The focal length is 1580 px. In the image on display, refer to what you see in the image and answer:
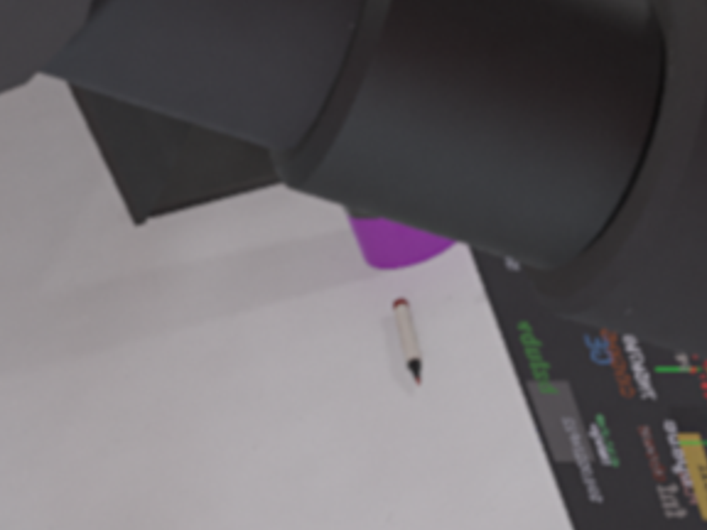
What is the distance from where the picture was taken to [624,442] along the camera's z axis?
63.8cm

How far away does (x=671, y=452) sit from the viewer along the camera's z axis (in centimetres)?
62.9

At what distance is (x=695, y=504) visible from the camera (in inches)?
25.16

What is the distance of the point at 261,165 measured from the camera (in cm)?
128.7
